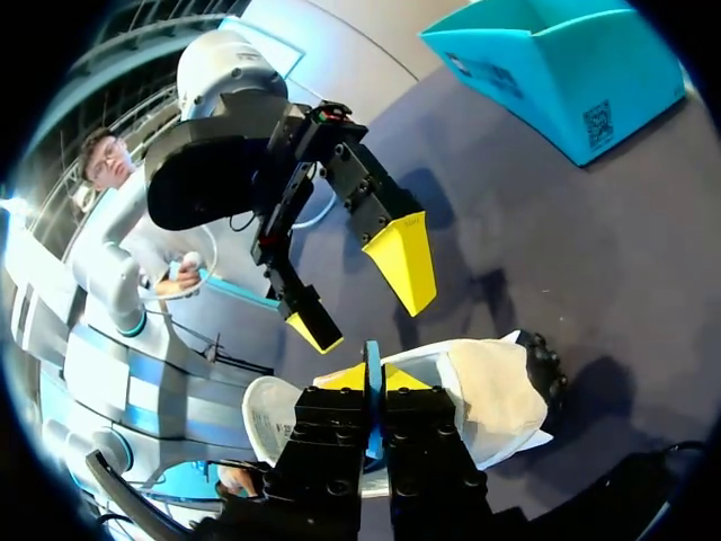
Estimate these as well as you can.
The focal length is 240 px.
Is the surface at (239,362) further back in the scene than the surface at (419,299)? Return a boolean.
true
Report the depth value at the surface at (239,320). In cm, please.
198.3 cm
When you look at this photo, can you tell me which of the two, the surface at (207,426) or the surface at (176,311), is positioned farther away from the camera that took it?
the surface at (176,311)
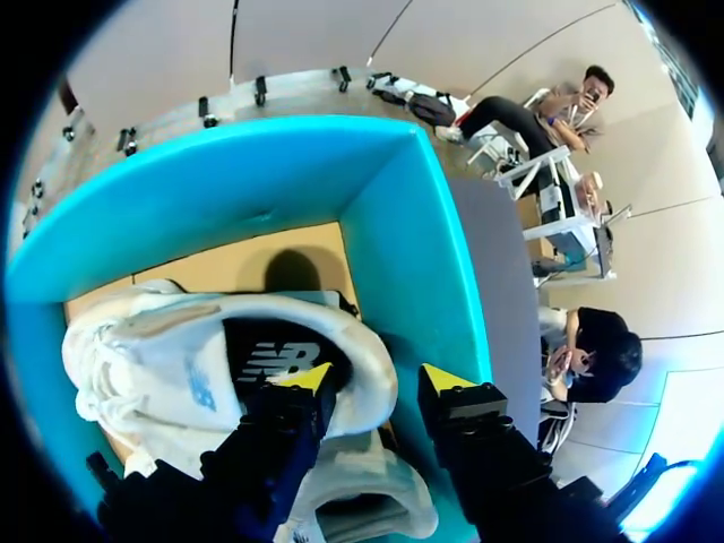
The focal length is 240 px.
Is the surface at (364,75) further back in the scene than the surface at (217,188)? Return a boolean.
true
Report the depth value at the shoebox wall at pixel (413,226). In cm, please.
11.7 cm
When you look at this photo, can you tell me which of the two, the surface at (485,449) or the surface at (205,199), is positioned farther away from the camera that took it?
the surface at (205,199)
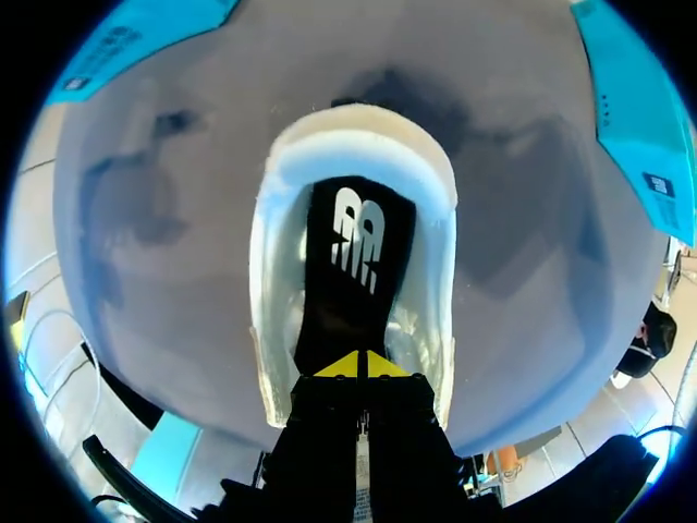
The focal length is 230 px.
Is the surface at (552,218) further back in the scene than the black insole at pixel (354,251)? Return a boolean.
true
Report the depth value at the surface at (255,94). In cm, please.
12.1 cm
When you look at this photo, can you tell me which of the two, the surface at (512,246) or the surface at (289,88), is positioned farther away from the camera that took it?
the surface at (512,246)
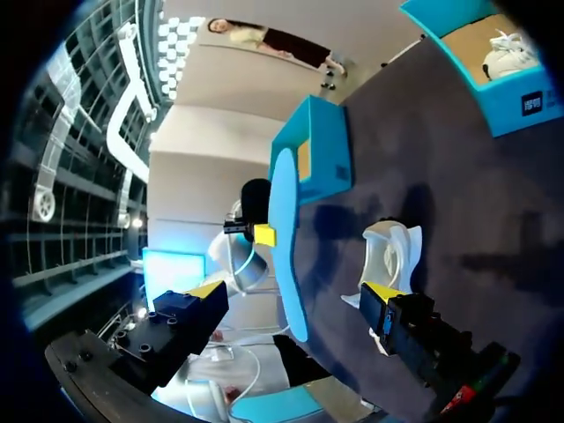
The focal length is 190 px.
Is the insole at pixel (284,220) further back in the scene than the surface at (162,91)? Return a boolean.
false
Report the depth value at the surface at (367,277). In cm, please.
32.3 cm
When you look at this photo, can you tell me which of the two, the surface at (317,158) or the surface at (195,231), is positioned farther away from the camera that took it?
the surface at (195,231)
